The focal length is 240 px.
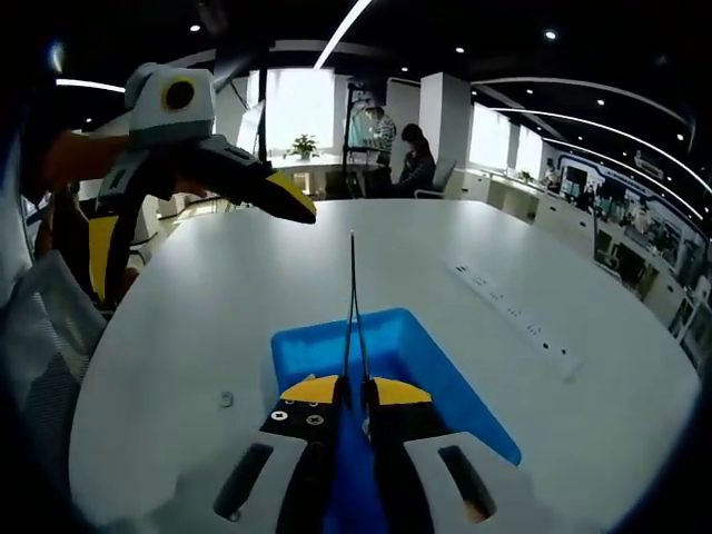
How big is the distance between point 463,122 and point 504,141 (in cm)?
168.2

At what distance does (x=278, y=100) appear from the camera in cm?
309.7

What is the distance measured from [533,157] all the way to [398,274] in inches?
255.19

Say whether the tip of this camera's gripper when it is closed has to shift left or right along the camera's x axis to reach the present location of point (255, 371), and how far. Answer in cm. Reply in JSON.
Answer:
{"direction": "left", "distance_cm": 10.1}

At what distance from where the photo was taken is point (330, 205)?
69.0 centimetres

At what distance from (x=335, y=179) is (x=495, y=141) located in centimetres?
412.8

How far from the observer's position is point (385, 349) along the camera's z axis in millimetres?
217

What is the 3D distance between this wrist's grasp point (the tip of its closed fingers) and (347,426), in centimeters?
6.6

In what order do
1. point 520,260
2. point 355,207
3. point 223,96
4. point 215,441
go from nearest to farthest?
1. point 215,441
2. point 520,260
3. point 355,207
4. point 223,96

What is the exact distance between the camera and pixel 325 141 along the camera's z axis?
12.112 ft

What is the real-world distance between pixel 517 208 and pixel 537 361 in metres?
3.160

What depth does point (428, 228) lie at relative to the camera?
0.548m

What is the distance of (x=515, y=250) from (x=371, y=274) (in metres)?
0.384

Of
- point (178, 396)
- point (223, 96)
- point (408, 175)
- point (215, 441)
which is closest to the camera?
point (215, 441)

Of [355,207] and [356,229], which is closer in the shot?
[356,229]

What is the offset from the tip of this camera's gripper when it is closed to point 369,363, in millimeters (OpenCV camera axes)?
(8, 25, 86)

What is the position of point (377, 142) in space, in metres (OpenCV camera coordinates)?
(0.202, -1.251, 2.027)

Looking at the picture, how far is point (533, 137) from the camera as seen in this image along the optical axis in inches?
154.43

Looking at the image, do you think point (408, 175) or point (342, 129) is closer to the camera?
point (408, 175)

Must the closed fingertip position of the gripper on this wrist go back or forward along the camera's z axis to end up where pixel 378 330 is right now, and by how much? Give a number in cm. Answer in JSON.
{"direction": "forward", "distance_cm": 8.1}

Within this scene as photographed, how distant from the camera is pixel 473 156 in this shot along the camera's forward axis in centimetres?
405.0

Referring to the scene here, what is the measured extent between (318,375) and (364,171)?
2.248 meters

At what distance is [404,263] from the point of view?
39.1 centimetres

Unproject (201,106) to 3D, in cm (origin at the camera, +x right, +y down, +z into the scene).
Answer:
(-12.1, -12.9, 11.8)

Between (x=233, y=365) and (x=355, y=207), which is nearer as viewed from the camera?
(x=233, y=365)

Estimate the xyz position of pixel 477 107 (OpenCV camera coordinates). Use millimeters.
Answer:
(2584, -3524, 3609)

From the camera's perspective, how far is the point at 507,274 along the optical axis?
14.72 inches
